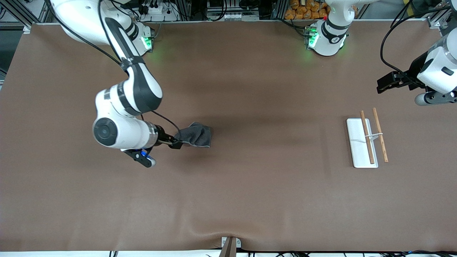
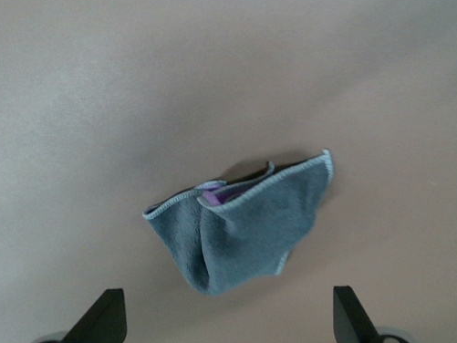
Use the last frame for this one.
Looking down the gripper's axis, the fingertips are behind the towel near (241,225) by 11.9 cm.
